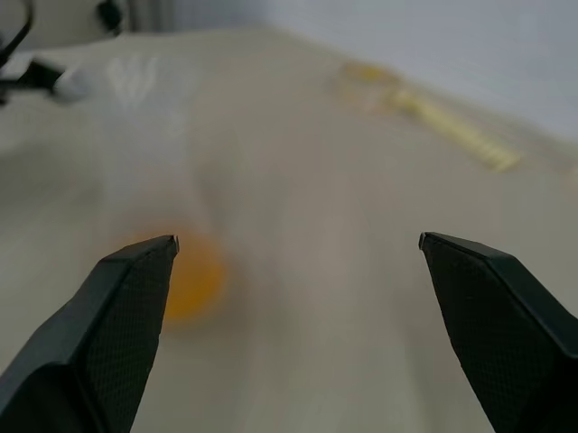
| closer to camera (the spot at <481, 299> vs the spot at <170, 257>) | the spot at <481, 299> |
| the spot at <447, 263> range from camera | 3.4 inches |
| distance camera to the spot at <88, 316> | 2.4 inches |
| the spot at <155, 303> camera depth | 3.3 inches |
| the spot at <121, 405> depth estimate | 2.6 inches |
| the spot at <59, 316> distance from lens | 2.4 inches |
